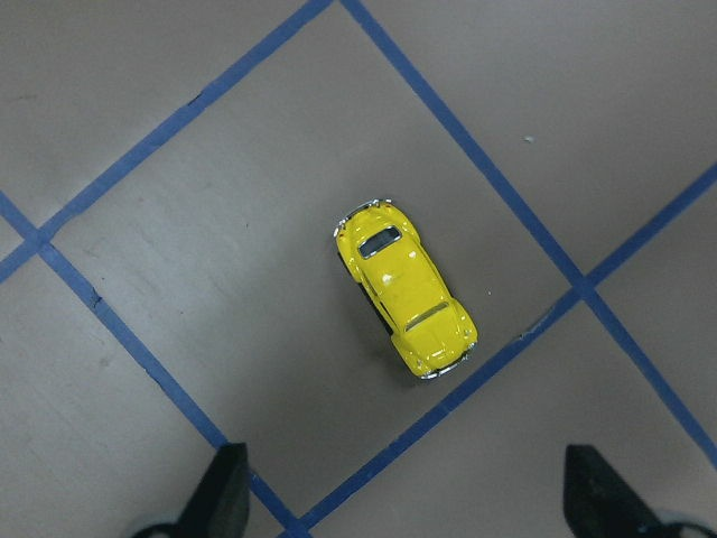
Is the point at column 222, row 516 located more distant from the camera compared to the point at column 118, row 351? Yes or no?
No
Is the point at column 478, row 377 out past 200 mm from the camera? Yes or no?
Yes
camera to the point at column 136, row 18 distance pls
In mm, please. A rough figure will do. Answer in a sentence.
That's 294 mm.
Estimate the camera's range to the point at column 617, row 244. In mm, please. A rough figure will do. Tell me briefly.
320 mm from the camera.
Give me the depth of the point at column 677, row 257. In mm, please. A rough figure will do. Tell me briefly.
Approximately 322 mm.
